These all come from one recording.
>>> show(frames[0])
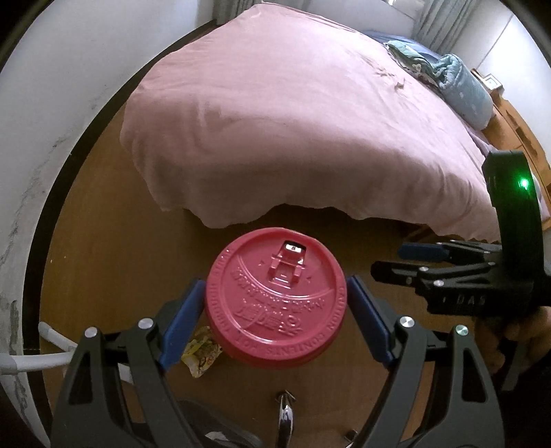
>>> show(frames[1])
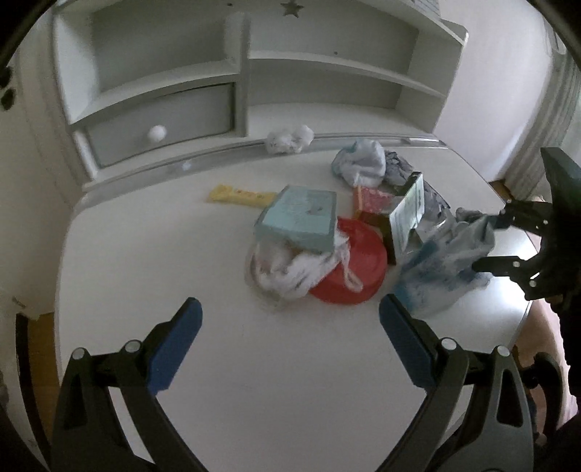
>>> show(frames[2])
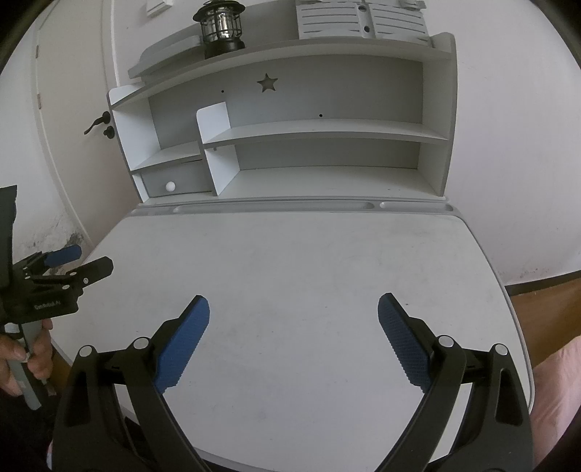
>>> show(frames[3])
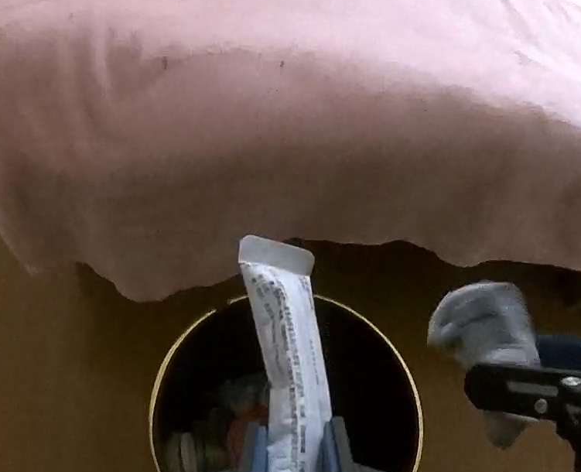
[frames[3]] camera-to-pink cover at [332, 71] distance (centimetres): 33.9
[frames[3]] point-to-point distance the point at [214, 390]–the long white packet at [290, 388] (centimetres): 47.8
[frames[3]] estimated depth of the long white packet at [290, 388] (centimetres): 13.5
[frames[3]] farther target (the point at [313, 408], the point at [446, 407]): point at [446, 407]
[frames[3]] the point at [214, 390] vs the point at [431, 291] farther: point at [431, 291]
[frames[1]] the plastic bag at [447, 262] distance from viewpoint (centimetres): 15.0
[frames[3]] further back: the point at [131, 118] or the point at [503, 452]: point at [503, 452]
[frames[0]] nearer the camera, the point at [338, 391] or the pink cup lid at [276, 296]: pink cup lid at [276, 296]
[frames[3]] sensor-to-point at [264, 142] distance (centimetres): 33.5
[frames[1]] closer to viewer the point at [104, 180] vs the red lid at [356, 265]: red lid at [356, 265]
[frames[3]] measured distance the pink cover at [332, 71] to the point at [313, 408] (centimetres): 27.1
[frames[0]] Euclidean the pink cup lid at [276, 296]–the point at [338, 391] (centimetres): 68.8
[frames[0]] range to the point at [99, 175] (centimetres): 61.5
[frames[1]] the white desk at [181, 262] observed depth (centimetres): 17.9
